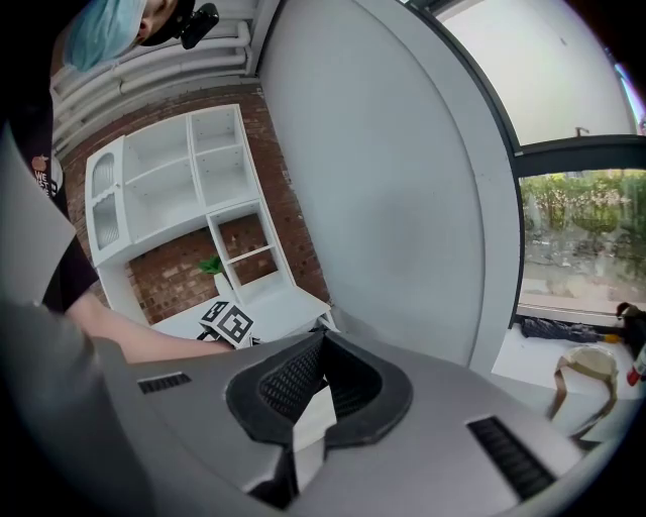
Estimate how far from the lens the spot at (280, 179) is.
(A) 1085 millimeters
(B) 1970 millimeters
A
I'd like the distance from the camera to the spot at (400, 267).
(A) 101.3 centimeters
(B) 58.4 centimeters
B
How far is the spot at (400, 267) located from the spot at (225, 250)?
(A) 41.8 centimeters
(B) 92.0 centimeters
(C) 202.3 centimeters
B
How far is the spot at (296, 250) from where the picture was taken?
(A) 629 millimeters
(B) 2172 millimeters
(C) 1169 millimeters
C
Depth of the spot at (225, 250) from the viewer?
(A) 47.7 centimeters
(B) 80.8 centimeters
B
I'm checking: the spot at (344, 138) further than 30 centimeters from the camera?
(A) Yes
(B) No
A
